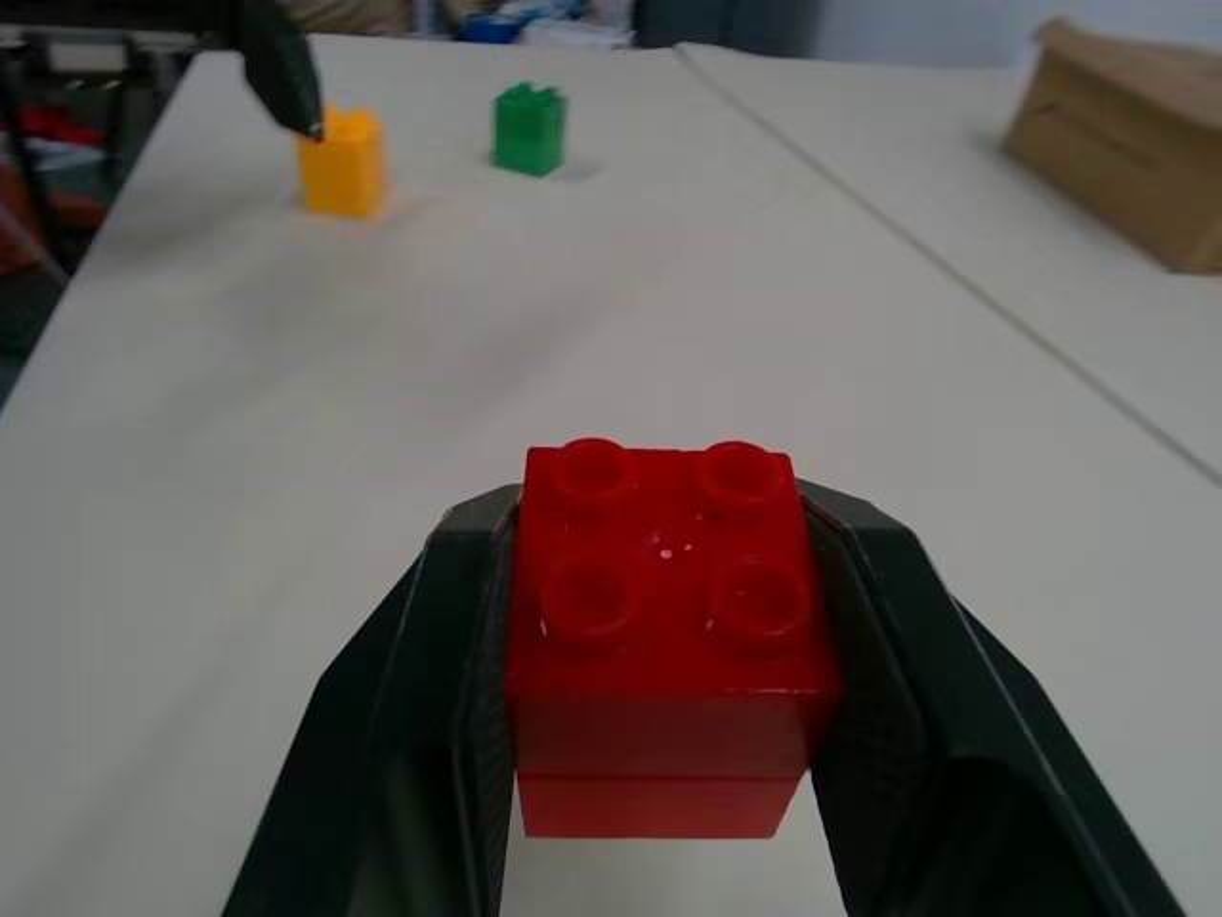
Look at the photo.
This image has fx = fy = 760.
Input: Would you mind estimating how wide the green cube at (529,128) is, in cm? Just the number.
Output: 4.1
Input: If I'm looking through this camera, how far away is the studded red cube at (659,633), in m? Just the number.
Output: 0.072
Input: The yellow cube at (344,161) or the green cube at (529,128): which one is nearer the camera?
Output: yellow cube
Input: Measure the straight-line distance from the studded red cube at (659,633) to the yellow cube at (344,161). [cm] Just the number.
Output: 32.5
